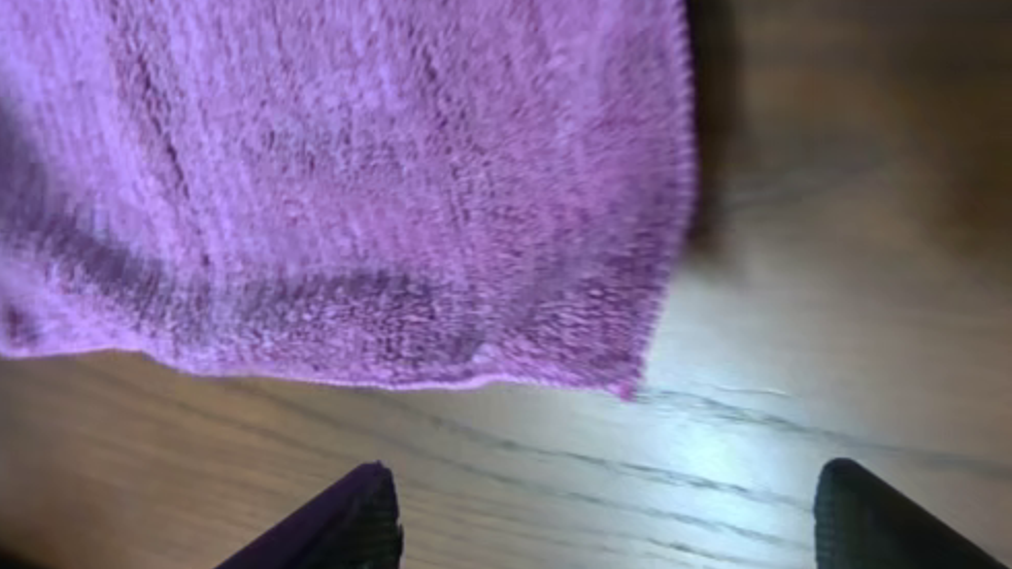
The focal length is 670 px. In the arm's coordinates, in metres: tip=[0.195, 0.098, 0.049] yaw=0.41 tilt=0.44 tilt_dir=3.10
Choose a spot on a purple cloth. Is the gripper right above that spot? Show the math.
Purple cloth: at (322, 165)
Going straight down, the gripper lands at: (710, 356)
Offset right in the picture: about -0.106 m
Offset up in the picture: about 0.040 m
Picture right, in the arm's axes = (cos(yaw), sin(yaw)) = (cos(0.41), sin(0.41)) = (0.917, 0.399)
Picture up, in the arm's axes = (-sin(yaw), cos(yaw)) = (-0.399, 0.917)
Move = offset right * picture right + offset up * picture up = -0.106 * (0.917, 0.399) + 0.040 * (-0.399, 0.917) = (-0.113, -0.006) m
New position = tip + move = (0.195, 0.098) + (-0.113, -0.006) = (0.082, 0.092) m
Distance to move = sqrt((-0.113)^2 + (-0.006)^2) = 0.113 m
Lined up (within 0.02 m)? 0.113 >= 0.02, so no
